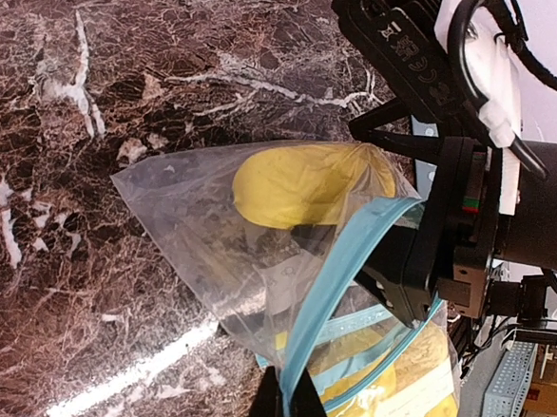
### How far is pixel (249, 95) from pixel (469, 45)? Measure in metres.
0.142

### Pixel (339, 86) closer than pixel (166, 215)? True or false?
false

### Along the viewing direction, how far away is pixel (469, 45)? Measure in metres.
0.073

### Measured from the camera, is pixel (109, 61) farther than pixel (278, 416)? True or false?
true

### Estimate the true distance between pixel (339, 86) and pixel (109, 61). Measure in metres.
0.175

### Depth reading at pixel (285, 218)? Measure in metres.
0.159

### How far away does pixel (249, 95) sit from the point where this was shot? Measure in metres.
0.193

